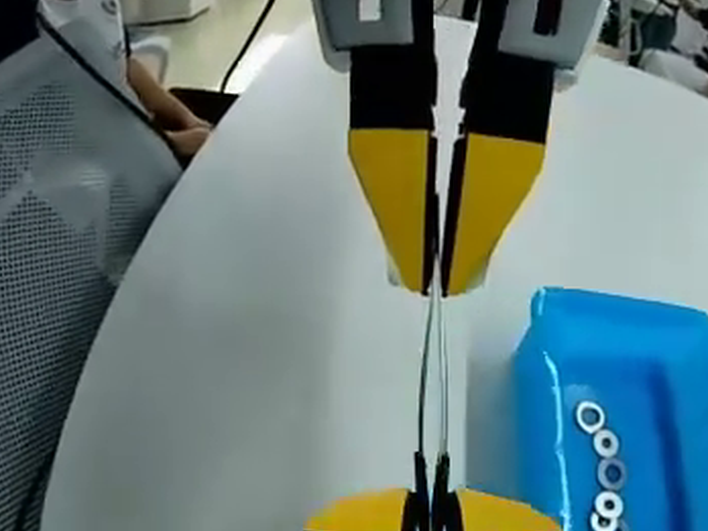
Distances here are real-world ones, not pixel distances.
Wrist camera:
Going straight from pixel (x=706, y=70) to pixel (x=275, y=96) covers 2.133m.
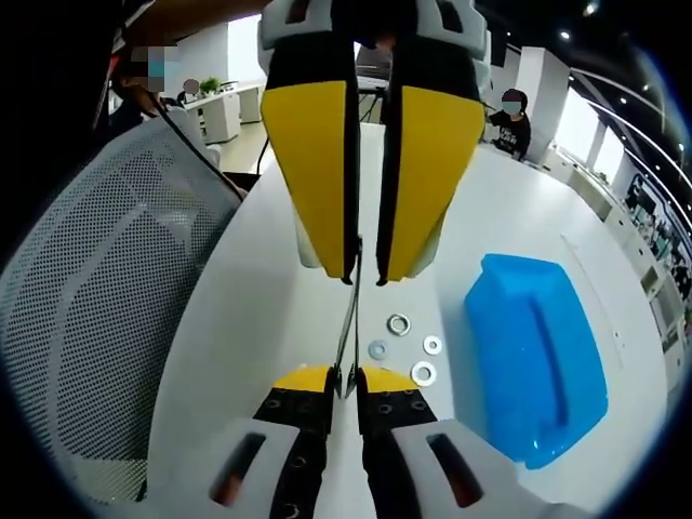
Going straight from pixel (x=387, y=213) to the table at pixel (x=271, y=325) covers 0.146m.
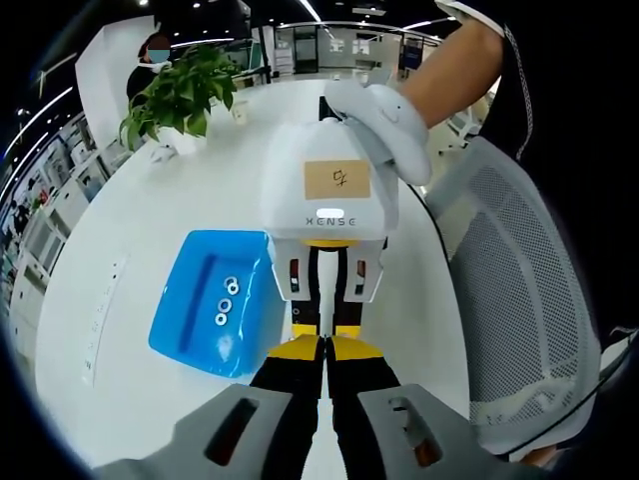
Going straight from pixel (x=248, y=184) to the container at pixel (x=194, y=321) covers 0.279m.
